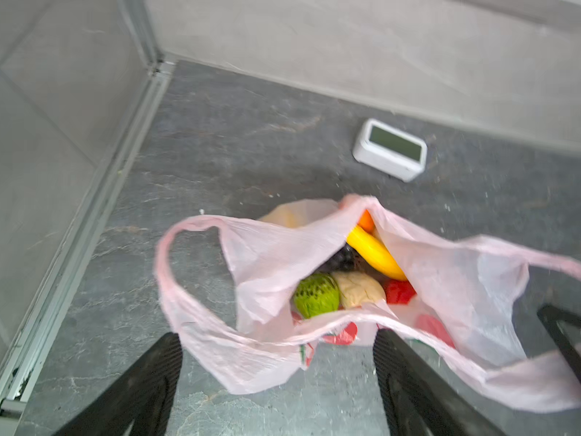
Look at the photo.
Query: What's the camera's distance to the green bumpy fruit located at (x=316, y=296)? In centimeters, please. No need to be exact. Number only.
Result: 36
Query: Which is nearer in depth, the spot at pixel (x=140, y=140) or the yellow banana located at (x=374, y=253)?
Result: yellow banana located at (x=374, y=253)
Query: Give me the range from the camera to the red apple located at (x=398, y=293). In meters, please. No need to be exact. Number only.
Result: 0.37
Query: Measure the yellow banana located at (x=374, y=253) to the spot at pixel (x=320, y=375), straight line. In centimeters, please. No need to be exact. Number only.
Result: 19
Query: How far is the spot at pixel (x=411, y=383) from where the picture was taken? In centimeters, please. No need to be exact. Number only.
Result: 7
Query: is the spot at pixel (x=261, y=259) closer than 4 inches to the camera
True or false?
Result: false
